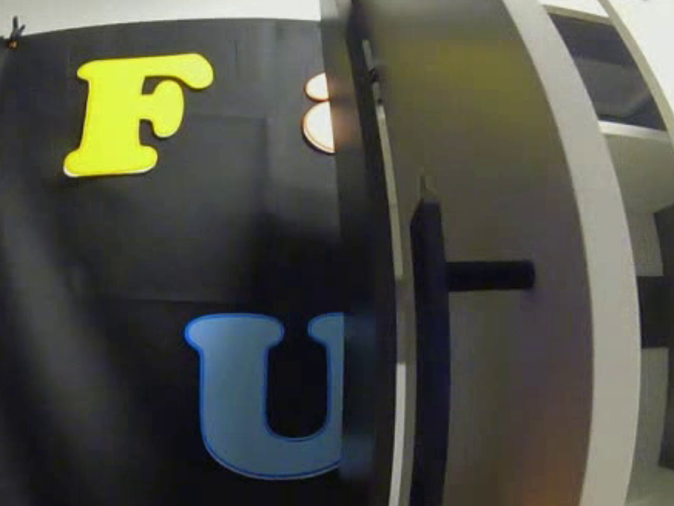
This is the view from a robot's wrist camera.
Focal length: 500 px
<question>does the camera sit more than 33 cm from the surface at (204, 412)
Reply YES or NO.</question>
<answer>YES.</answer>
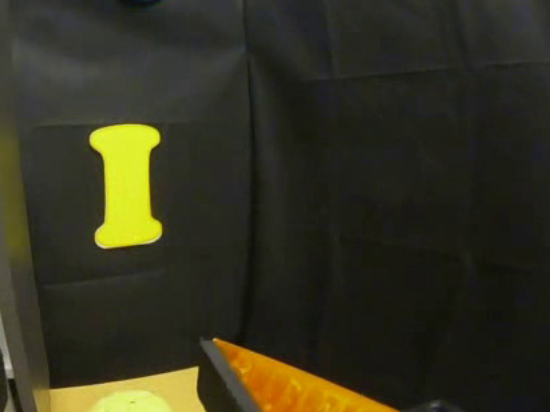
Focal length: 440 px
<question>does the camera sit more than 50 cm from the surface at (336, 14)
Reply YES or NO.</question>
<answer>YES.</answer>
